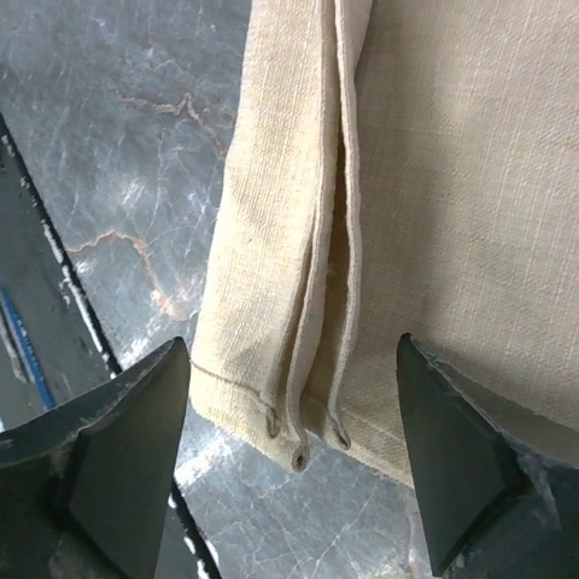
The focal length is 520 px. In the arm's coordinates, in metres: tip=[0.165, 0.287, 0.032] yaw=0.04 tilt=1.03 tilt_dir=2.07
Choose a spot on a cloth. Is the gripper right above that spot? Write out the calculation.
Cloth: pixel (519, 192)
Where the gripper would land: (301, 348)
Error right in the image ≈ 0.056 m
Error up in the image ≈ 0.043 m
Image right, in the arm's axes = (cos(yaw), sin(yaw)) = (cos(0.04), sin(0.04)) = (0.999, 0.040)
Image up, in the arm's axes = (-sin(yaw), cos(yaw)) = (-0.040, 0.999)
Move = error right × image right + error up × image up = 0.056 × (0.999, 0.040) + 0.043 × (-0.040, 0.999) = (0.054, 0.045) m
Goal = tip + move = (0.165, 0.287) + (0.054, 0.045) = (0.219, 0.332) m
Distance to move = √(0.054² + 0.045²) = 0.070 m
Lined up (within 0.02 m)? 0.070 ≥ 0.02, so no
